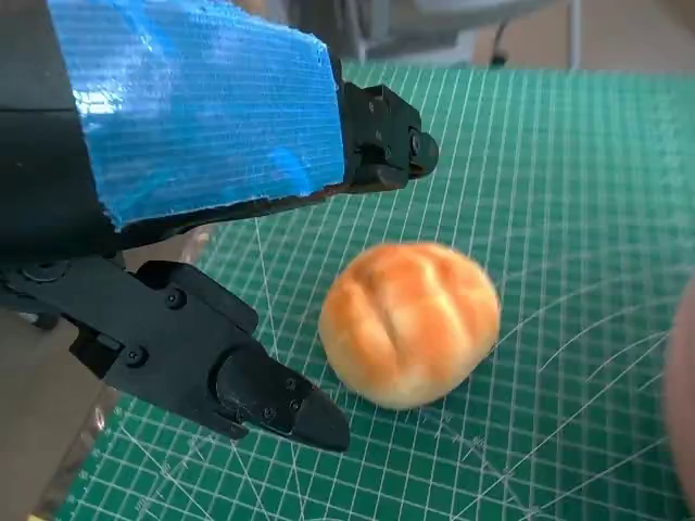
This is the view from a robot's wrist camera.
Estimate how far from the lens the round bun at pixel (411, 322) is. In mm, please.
166 mm

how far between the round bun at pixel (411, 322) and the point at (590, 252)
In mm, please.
120 mm

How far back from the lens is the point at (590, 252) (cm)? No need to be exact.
22 cm

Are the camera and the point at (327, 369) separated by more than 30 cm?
no

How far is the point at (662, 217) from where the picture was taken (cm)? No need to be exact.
23 cm

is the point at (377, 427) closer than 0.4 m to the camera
yes

